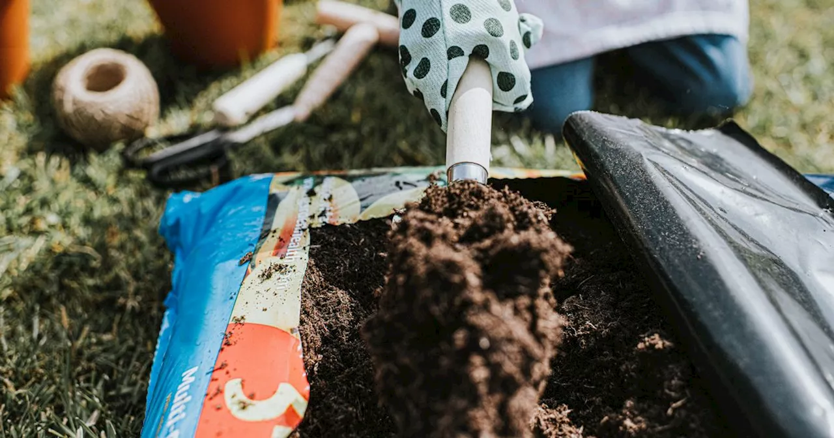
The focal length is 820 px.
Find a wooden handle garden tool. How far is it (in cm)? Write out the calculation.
Location: (470, 124)
Opposite edges: (463, 179), (478, 57)
Size in pixels = √((478 - 463)² + (179 - 57)²) = 123 px
Actual size ≈ 8.0 cm
Depth = focal length × actual size / size in pixels = 820 × 8.0 / 123 = 53.3 cm
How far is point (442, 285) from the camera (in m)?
0.440
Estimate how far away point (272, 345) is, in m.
0.525
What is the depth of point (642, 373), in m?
0.502
